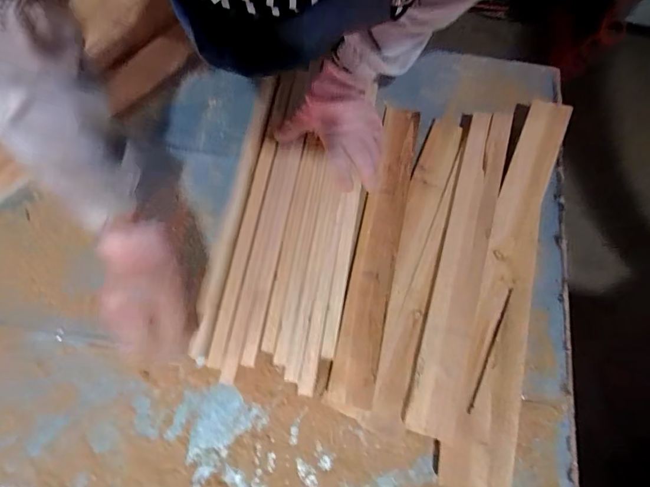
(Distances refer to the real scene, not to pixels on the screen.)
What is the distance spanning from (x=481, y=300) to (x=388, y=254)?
0.143m

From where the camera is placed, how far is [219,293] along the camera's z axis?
1.648 feet

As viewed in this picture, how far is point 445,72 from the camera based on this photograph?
0.693 metres

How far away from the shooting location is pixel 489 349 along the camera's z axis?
51.4cm

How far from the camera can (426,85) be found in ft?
2.323

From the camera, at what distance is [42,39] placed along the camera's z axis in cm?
29.4

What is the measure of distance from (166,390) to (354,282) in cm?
30.4

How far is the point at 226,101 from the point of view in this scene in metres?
0.663

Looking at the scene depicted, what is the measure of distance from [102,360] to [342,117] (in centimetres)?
48.5

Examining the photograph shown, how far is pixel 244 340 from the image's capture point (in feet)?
1.602

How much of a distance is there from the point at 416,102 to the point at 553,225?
0.328 meters

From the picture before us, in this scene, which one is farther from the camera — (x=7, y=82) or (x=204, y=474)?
(x=204, y=474)

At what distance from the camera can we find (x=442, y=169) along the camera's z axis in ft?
2.076

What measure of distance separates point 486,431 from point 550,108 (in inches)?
20.07

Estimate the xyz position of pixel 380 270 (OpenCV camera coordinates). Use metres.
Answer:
(0.081, 0.040, 0.544)

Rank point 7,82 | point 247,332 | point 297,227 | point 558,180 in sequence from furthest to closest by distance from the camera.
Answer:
point 558,180 → point 297,227 → point 247,332 → point 7,82

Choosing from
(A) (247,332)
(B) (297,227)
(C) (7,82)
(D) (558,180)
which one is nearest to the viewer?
(C) (7,82)

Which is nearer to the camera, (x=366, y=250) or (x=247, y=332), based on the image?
(x=247, y=332)

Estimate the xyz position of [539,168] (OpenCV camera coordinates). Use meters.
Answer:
(0.332, -0.116, 0.584)

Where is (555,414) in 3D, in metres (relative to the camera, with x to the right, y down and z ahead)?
(0.323, 0.240, 0.529)

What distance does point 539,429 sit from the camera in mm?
520

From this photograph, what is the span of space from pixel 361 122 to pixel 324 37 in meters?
0.289

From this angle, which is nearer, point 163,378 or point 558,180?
point 163,378
